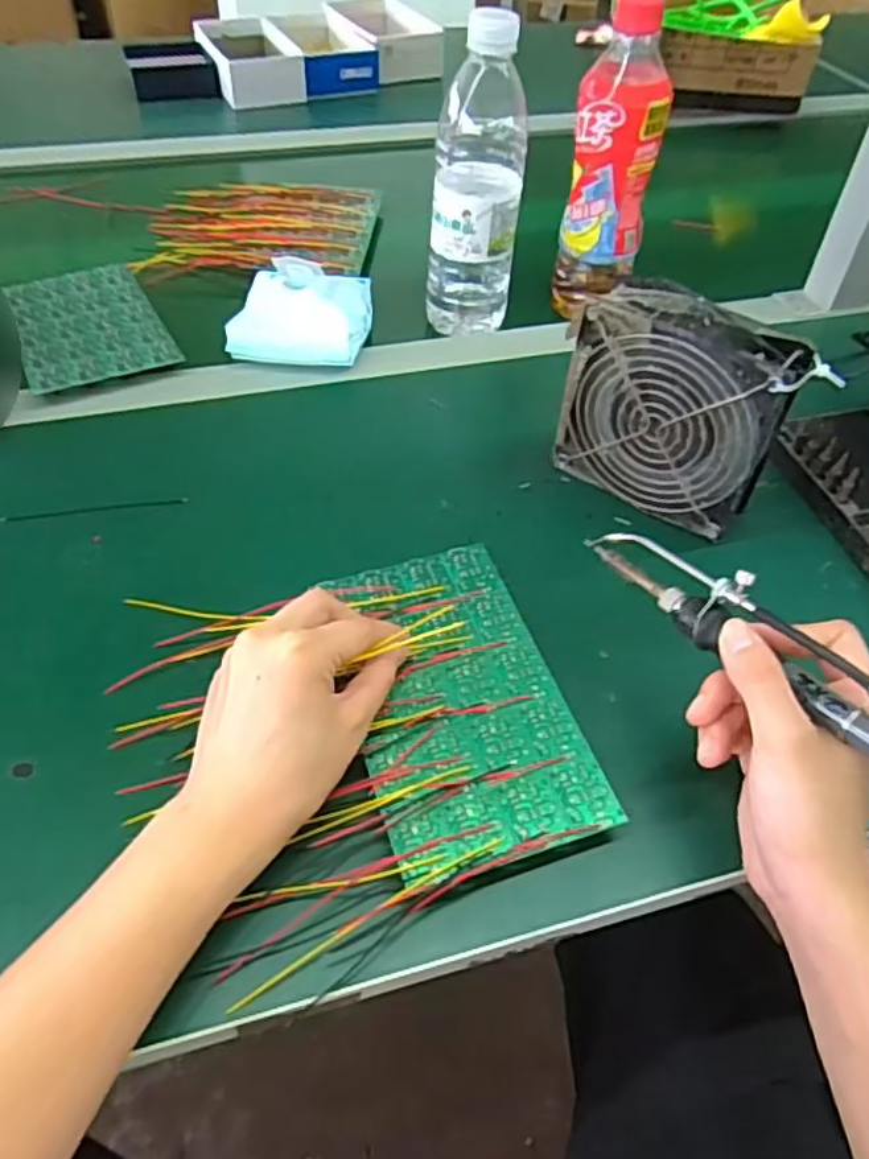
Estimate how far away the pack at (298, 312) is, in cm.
60.0
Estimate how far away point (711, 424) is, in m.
0.446
